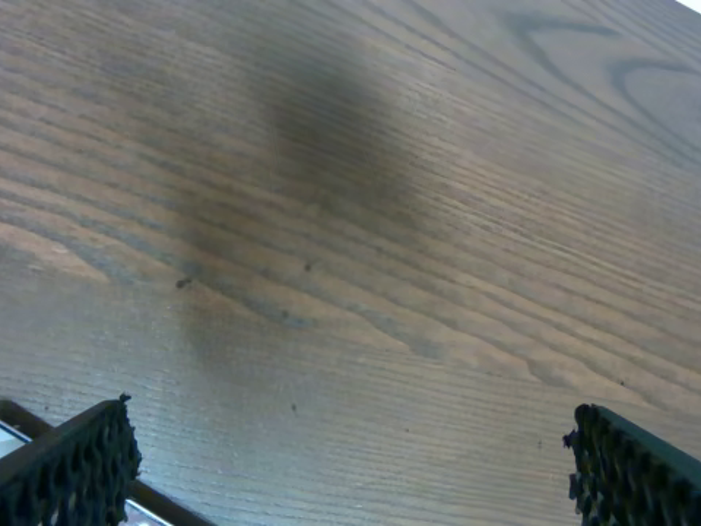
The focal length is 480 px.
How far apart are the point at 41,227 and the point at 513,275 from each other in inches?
10.28

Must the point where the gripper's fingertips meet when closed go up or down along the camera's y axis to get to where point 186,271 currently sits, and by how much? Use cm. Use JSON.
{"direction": "up", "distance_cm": 3.0}

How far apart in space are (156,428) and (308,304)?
0.308 ft

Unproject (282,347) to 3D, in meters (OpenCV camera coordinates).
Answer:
(-0.035, 0.044, 0.249)

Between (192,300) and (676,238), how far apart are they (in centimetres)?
34.6

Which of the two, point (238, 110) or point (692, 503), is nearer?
point (692, 503)

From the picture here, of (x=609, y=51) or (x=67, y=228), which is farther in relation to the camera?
(x=609, y=51)

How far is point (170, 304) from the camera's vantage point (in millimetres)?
237

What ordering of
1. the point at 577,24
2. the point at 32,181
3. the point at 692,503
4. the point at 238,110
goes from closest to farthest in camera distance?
the point at 692,503, the point at 32,181, the point at 238,110, the point at 577,24

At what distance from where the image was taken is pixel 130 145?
0.247 meters

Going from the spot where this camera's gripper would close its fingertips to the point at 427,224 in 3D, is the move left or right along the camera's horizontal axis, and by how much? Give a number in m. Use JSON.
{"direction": "right", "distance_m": 0.045}

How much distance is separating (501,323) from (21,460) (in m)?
0.261

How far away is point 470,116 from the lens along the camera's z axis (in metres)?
0.315

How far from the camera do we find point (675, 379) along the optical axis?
1.052 feet

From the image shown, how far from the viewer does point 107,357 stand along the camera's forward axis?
0.225 metres

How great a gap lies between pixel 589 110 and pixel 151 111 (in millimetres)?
301

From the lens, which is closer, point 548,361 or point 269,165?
point 269,165

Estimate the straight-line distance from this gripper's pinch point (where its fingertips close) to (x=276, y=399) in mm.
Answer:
157

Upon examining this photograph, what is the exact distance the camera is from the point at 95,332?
0.225 metres

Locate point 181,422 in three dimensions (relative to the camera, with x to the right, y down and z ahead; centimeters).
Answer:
(-8.0, 7.6, 22.8)

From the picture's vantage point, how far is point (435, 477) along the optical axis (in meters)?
0.258

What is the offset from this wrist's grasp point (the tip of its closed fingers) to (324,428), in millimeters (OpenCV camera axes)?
(-15, 52, 151)

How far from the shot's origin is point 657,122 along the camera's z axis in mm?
367

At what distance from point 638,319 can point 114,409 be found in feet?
1.106

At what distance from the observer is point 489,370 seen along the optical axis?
281 mm

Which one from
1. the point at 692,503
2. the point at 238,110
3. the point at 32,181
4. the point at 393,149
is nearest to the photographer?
the point at 692,503

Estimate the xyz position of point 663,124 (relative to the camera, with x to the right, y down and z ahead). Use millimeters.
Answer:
(251, -111, 369)
